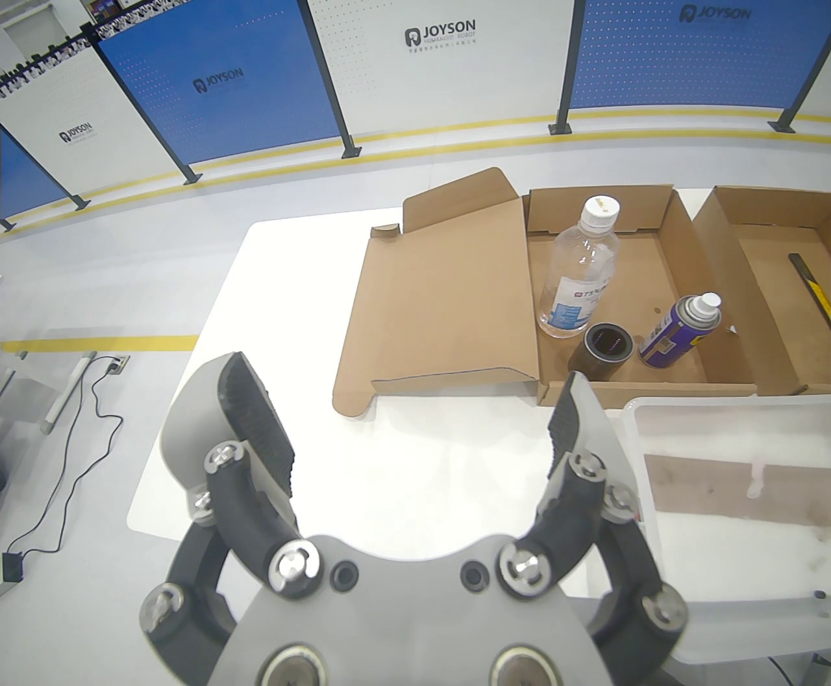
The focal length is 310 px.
The breadth of the white cap near (601, 210) is about 0.030 meters.
From the spray can near (693, 315) to the white cap near (601, 210) it is 0.145 meters.
The physical width of the spray can near (693, 315) comes out to 0.043 meters.
Relative to the camera, the white cap near (601, 210) sits at a depth of 0.271 meters.
